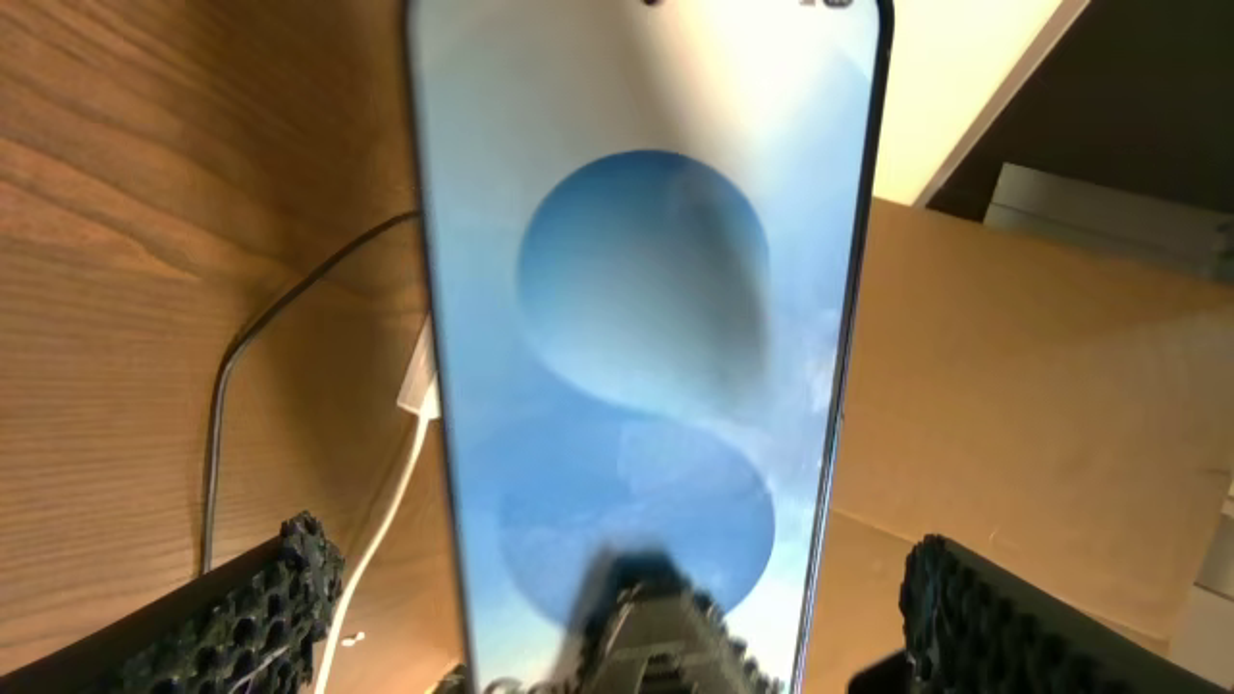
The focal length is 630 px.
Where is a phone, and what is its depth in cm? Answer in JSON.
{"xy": [648, 132], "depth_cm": 10.0}
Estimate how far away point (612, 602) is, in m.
0.13
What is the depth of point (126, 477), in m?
0.29
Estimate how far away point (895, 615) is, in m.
0.76
